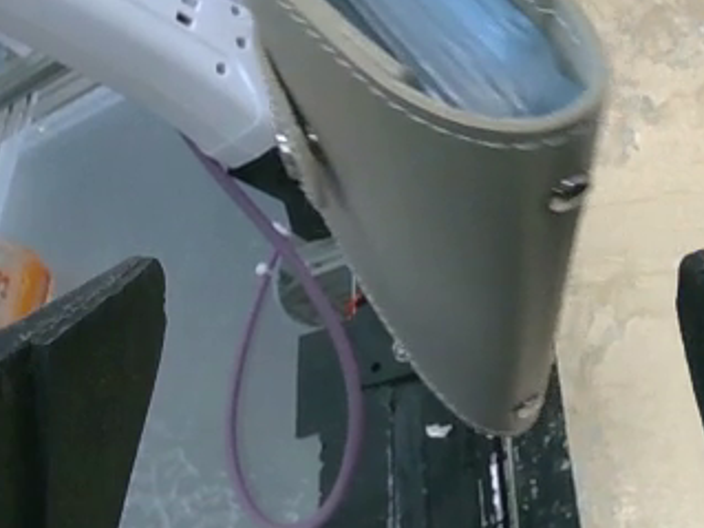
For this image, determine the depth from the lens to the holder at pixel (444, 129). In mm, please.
104 millimeters
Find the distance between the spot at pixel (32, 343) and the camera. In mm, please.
106 millimeters
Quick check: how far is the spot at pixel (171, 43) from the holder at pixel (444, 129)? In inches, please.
12.0 inches
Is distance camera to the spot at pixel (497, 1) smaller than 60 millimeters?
no
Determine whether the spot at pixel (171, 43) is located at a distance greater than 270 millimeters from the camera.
yes
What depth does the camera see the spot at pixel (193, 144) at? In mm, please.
445 millimeters
